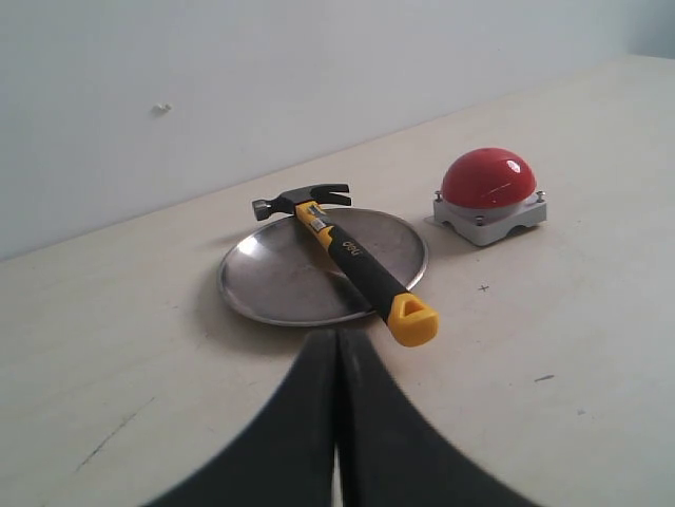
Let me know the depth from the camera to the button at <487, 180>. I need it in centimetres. 50.6cm
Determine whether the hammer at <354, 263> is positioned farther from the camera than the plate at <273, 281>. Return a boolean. false
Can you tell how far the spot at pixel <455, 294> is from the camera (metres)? 0.456m
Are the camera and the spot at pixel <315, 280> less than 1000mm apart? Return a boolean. true
